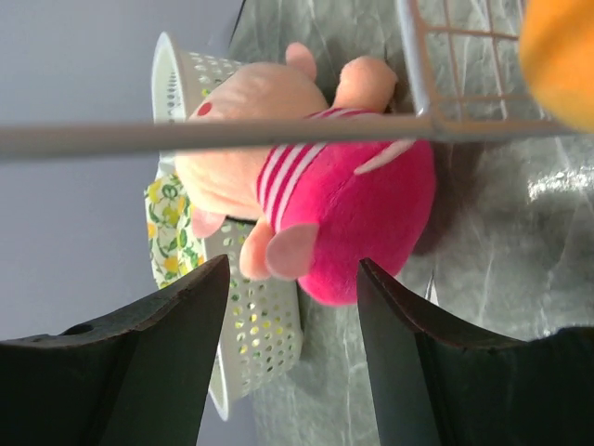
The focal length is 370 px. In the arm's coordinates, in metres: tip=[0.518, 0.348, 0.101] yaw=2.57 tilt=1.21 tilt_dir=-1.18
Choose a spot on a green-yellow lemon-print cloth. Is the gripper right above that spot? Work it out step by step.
Green-yellow lemon-print cloth: pixel (165, 216)
Going straight down, the gripper lands at: (326, 259)
Error right in the image ≈ -0.342 m
Error up in the image ≈ -0.070 m, after correcting for the viewing angle (in raw pixels, the point is above the landing spot)
Image right, in the arm's axes = (cos(yaw), sin(yaw)) = (cos(2.57), sin(2.57)) = (-0.841, 0.541)
Image up, in the arm's axes = (-sin(yaw), cos(yaw)) = (-0.541, -0.841)
Move = error right × image right + error up × image up = -0.342 × (-0.841, 0.541) + (-0.070) × (-0.541, -0.841) = (0.325, -0.126) m
Target = tip + move = (0.518, 0.348) + (0.325, -0.126) = (0.843, 0.222) m
Length of the move = √(0.325² + (-0.126)²) = 0.349 m
Lined up (within 0.02 m)? 0.349 ≥ 0.02, so no
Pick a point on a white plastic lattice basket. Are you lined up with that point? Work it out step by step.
White plastic lattice basket: pixel (261, 341)
Going straight down, the gripper lands at: (326, 259)
Error right in the image ≈ -0.134 m
Error up in the image ≈ -0.133 m
Image right, in the arm's axes = (cos(yaw), sin(yaw)) = (cos(2.57), sin(2.57)) = (-0.841, 0.541)
Image up, in the arm's axes = (-sin(yaw), cos(yaw)) = (-0.541, -0.841)
Move = error right × image right + error up × image up = -0.134 × (-0.841, 0.541) + (-0.133) × (-0.541, -0.841) = (0.185, 0.039) m
Target = tip + move = (0.518, 0.348) + (0.185, 0.039) = (0.703, 0.387) m
Length of the move = √(0.185² + 0.039²) = 0.189 m
Lined up (within 0.02 m)? 0.189 ≥ 0.02, so no
